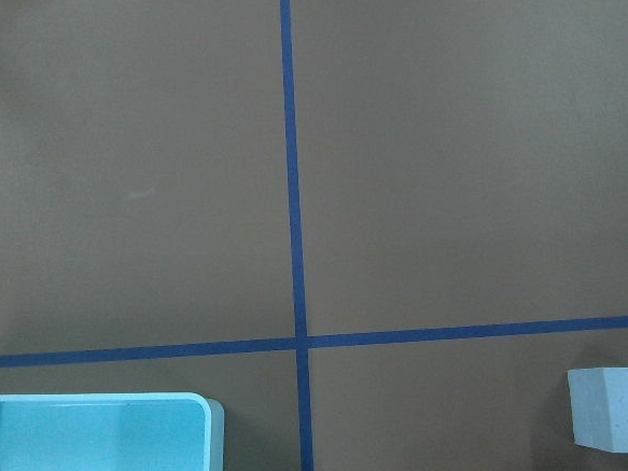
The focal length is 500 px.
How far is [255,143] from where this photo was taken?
48.2cm

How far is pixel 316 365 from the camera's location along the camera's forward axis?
1.408 ft

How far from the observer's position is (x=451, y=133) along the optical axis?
483mm

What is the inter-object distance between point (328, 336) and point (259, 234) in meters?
0.11

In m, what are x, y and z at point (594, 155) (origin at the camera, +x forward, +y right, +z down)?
(0.476, 0.270, -0.077)

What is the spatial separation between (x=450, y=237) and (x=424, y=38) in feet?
0.69

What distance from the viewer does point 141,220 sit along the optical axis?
0.46 meters

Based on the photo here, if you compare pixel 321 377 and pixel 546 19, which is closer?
pixel 321 377

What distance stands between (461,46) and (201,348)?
0.39 metres

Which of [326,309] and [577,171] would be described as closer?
[326,309]

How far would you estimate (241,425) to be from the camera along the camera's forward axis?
1.371 feet

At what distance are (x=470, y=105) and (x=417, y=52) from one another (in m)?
0.08

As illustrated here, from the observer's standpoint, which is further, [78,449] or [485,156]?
[485,156]

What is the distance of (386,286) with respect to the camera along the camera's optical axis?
17.55 inches

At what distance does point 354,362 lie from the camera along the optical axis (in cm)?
42.9

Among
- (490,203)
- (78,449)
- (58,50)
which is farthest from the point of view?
(58,50)

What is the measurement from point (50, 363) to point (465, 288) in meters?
0.37

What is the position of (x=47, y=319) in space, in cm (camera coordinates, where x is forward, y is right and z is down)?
(44.1, -23.2, 7.3)

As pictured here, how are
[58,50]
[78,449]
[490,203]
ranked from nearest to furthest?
[78,449], [490,203], [58,50]

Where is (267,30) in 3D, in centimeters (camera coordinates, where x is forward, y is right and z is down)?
(51.3, -4.8, -21.0)

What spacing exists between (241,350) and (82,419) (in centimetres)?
14.1

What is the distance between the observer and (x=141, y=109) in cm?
49.2

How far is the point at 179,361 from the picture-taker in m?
0.43
